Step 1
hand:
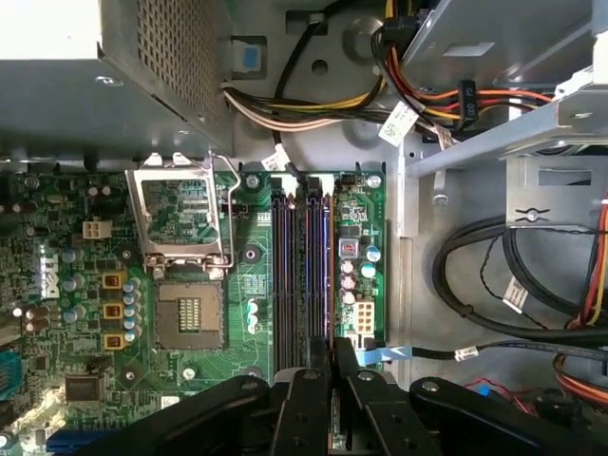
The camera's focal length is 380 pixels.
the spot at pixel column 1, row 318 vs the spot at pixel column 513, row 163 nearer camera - The spot at pixel column 513, row 163.
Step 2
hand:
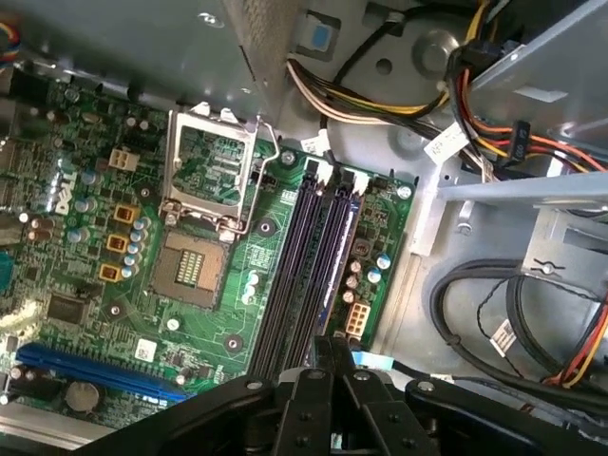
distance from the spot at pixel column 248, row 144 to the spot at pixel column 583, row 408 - 9 inches.
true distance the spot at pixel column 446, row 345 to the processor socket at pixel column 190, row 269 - 7 inches.
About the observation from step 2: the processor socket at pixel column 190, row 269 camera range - 9 inches.
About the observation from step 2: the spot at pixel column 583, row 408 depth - 8 inches.
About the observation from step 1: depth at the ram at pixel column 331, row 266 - 8 inches.
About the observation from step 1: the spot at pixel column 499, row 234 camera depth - 9 inches.
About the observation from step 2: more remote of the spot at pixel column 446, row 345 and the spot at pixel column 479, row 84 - The spot at pixel column 446, row 345.
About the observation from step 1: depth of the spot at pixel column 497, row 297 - 9 inches.
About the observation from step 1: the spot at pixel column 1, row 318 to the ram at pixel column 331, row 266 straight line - 8 inches.
